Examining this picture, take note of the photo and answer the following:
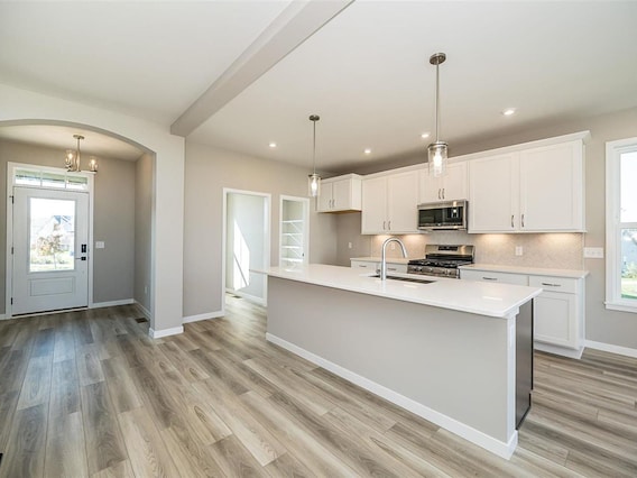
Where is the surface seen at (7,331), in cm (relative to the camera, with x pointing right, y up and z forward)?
(-415, -123, 397)

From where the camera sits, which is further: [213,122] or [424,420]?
[213,122]

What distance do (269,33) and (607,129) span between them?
386cm

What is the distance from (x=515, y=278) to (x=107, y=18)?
447 cm

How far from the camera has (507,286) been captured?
2.28m

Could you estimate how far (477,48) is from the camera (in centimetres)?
218

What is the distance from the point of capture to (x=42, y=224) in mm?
4862

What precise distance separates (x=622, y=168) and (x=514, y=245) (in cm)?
136

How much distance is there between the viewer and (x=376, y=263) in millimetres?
5086

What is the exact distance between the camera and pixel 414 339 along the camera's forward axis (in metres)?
2.22

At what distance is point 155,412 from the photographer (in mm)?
2213

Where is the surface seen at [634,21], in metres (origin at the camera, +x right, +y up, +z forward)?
(2.10, 1.44, 1.91)

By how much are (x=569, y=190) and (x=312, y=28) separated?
3312mm

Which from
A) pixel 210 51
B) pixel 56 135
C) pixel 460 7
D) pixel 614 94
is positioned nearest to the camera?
pixel 460 7

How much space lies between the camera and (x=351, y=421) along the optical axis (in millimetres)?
2090

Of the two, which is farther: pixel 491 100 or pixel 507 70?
pixel 491 100

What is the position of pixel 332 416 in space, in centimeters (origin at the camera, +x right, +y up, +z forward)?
(10, -130, 214)

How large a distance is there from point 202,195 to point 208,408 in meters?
3.22

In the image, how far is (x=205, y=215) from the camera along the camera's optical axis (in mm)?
4650

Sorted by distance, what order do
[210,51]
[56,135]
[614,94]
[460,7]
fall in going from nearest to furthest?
[460,7]
[210,51]
[614,94]
[56,135]

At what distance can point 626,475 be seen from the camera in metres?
1.59

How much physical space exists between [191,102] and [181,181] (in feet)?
3.91

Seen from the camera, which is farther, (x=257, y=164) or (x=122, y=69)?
(x=257, y=164)
